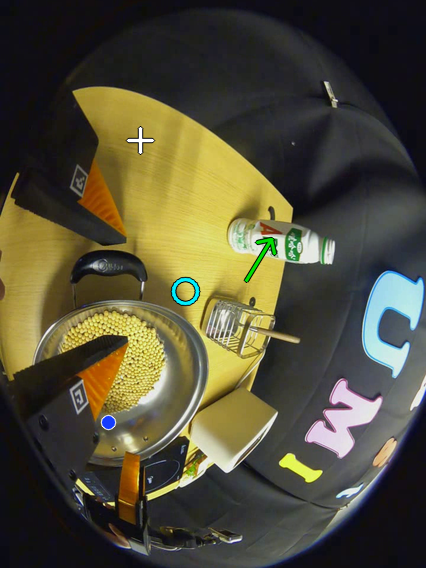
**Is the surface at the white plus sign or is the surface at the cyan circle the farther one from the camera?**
the surface at the cyan circle

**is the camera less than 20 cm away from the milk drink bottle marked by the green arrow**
no

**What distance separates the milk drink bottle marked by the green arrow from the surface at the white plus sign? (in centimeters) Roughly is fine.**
24 cm

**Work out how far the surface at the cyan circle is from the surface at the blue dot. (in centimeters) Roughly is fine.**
27 cm

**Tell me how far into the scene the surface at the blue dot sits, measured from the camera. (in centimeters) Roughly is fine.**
20 cm

